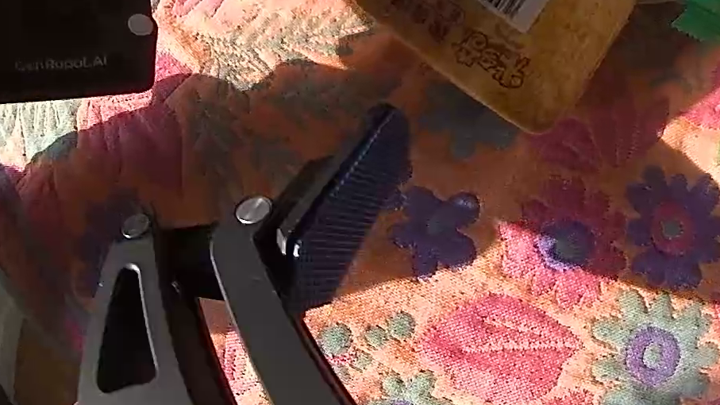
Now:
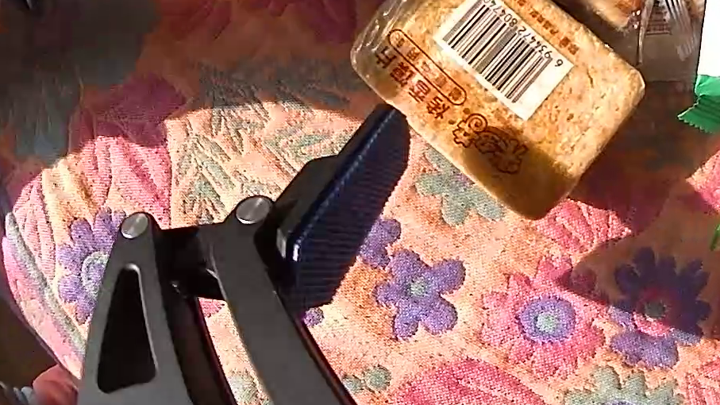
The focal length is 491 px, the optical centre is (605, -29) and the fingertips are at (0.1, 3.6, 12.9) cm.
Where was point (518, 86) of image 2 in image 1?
[515, 1]
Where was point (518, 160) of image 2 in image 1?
[521, 73]
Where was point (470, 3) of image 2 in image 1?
out of view
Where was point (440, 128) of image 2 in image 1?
[443, 51]
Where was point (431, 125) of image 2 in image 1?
[434, 50]
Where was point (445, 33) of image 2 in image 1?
out of view
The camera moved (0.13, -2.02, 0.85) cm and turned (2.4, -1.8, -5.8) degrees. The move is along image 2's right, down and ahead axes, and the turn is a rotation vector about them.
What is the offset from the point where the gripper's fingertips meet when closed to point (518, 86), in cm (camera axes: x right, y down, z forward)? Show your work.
Match in image 1: (515, 1)
Lens distortion: small
Corrected for the turn = (515, 1) rotated by (-2.4, 1.8, 5.8) degrees = (527, 13)
Parallax in y = 13 − 86 = -73 px
Pixels from centre = 13 − (-29) = 42 px
Depth = (focal length × move down − pixels from centre × move ahead) / parallax = (491 × (-2.02) − 42 × 0.85) / (-73) = (-991.82 − 35.7) / (-73) = -1027.52 / (-73) = 14.1 cm
Right of the camera = (x − centre x) × depth / focal length = (518 − 605) × 14.1 / 491 = -2.5 cm
Down from the camera = (y − centre y) × depth / focal length = (86 − (-29)) × 14.1 / 491 = 3.3 cm
Offset = (right, down, depth) − fingertips = (-2.5, 3.3, 14.1) − (0.1, 3.6, 12.9) = (-2.6, -0.3, 1.2) cm
Between the fingers? maybe
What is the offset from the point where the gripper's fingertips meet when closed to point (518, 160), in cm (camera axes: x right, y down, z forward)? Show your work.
Match in image 1: (521, 73)
Lens distortion: too large to triangulate
Estimated depth ≈ 12.9 cm
Right of the camera ≈ -2.4 cm
Down from the camera ≈ 5.3 cm
Offset = (right, down, depth) − fingertips = (-2.4, 5.3, 12.9) − (0.1, 3.6, 12.9) = (-2.5, 1.7, 0.0) cm
Between the fingers? maybe
